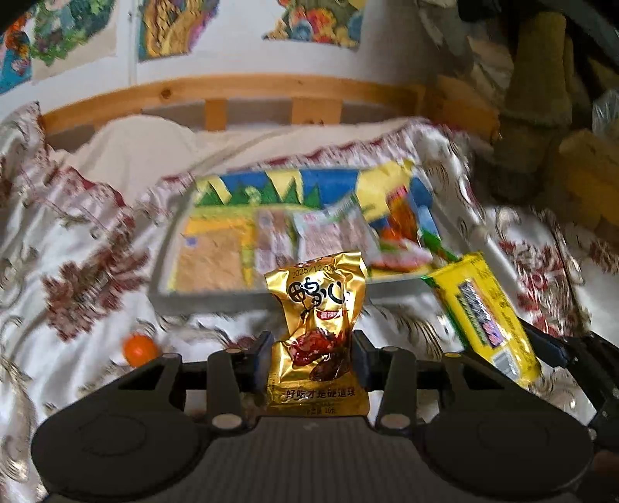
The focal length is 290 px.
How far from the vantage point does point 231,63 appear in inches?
19.87

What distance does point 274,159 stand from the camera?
0.485 m

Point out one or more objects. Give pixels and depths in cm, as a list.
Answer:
- gold packet [319, 333]: 15.6 cm
- tray [217, 300]: 26.1 cm

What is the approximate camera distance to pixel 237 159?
0.476 m

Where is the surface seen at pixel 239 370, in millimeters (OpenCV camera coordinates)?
(-26, 36, 95)

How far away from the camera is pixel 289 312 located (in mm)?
161

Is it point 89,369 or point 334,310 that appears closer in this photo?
point 334,310

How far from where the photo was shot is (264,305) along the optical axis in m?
0.272

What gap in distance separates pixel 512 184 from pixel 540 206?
0.303 ft

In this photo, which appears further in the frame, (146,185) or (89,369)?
(146,185)

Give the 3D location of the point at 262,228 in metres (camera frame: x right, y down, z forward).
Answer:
(-0.056, -0.046, 0.324)

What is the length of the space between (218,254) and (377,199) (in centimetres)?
25.9

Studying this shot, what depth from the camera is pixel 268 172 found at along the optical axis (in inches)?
17.38

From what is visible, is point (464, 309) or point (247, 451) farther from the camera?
point (464, 309)

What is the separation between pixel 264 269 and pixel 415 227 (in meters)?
0.178

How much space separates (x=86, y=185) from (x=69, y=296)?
23.9 centimetres

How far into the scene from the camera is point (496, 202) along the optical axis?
384 mm

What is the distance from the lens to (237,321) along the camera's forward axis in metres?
0.269
